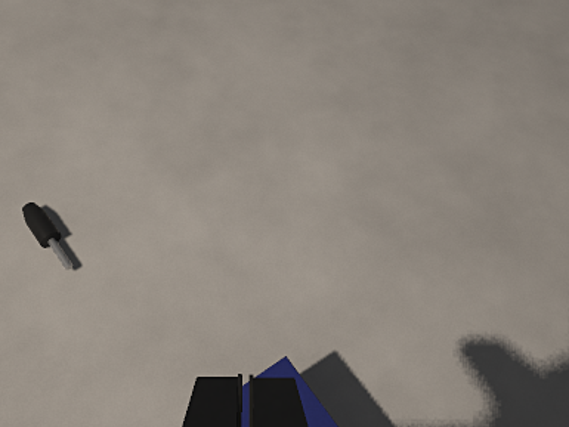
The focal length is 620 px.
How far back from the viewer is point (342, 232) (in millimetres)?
320

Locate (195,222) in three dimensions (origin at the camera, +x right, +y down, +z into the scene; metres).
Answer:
(-0.045, 0.004, 0.313)

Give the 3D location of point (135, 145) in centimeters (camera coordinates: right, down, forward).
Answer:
(-8.1, -3.7, 33.3)

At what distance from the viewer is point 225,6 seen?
1.318 feet

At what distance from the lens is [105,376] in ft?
0.873

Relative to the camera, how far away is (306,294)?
299 millimetres

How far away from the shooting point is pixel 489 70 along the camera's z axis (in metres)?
0.398

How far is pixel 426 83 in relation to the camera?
1.264 ft

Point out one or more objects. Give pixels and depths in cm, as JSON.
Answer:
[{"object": "plug", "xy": [45, 231], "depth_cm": 28.7}]

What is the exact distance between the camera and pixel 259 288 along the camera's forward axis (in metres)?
0.297

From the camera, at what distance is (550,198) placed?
1.144 feet
